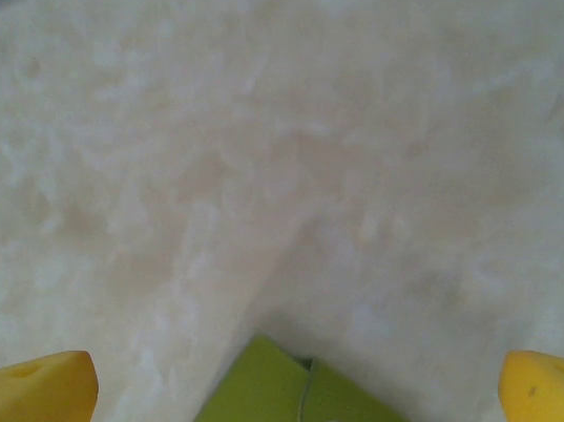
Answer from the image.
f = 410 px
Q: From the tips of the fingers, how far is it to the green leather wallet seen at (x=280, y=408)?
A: I estimate 9.1 cm.
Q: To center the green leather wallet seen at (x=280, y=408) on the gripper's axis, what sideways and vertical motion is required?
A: You'd move 0.7 cm to the left and 7.5 cm down.
